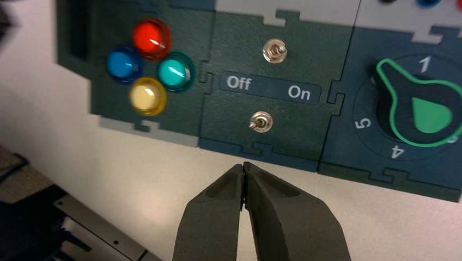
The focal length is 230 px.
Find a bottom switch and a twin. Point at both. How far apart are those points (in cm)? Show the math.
Bottom switch: at (261, 121), depth ~ 18.1 cm
Twin: at (274, 51), depth ~ 17.0 cm
Gap across the image ~ 5.1 cm
Depth gap = 18.1 - 17.0 = 1.1 cm
Distance = sqrt(gap across the image**2 + depth gap**2) = sqrt(5.1**2 + 1.1**2) = 5.2 cm
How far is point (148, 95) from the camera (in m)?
0.191
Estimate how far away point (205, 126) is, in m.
0.193
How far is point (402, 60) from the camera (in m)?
0.153
